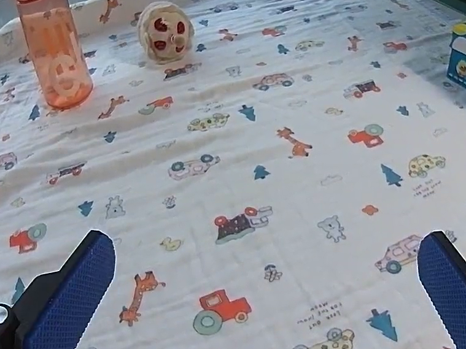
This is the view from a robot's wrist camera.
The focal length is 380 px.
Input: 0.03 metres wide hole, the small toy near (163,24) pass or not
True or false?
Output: False
